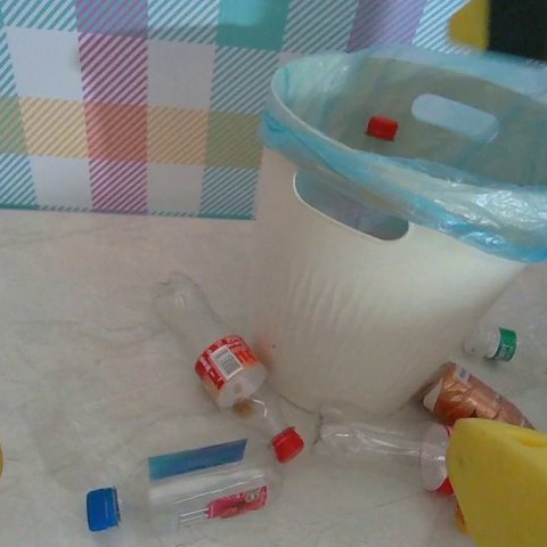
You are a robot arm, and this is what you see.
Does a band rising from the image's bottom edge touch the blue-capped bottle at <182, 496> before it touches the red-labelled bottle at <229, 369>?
yes
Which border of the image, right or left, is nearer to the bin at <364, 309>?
right
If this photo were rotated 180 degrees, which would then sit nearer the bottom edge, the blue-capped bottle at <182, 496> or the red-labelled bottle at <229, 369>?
the red-labelled bottle
